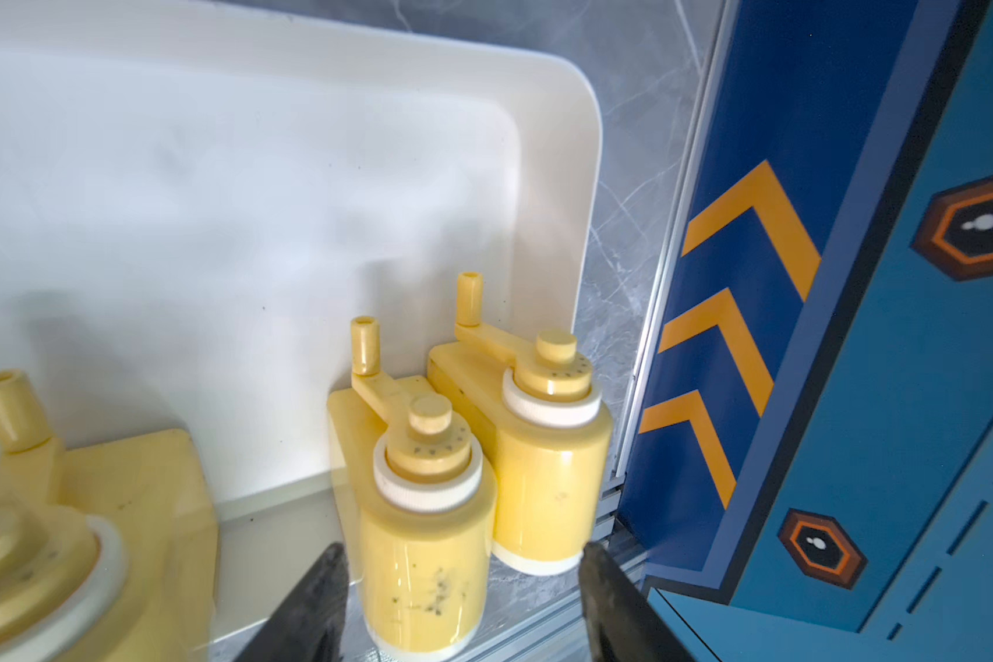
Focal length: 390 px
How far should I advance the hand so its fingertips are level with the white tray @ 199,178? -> About 0.072 m
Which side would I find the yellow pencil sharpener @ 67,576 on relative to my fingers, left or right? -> Left
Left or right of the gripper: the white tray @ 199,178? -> Left
